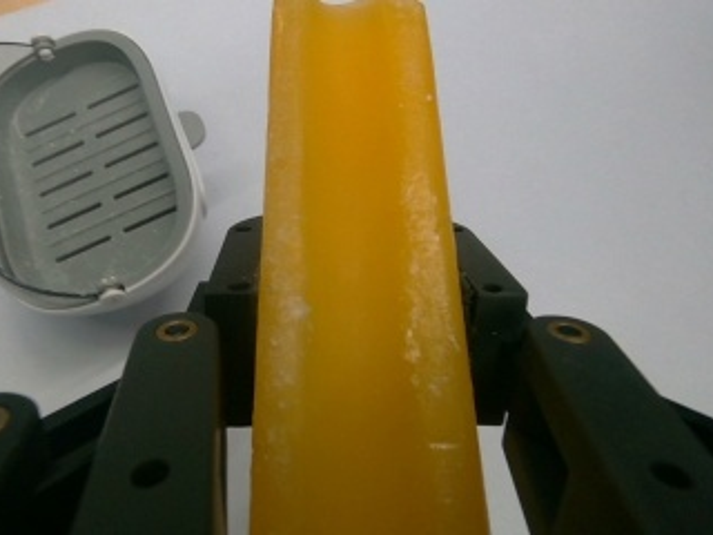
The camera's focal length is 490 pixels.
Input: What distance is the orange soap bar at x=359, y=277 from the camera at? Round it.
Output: around 8 centimeters
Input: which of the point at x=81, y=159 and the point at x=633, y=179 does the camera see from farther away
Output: the point at x=633, y=179
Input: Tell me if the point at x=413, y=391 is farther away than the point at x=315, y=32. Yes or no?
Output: no
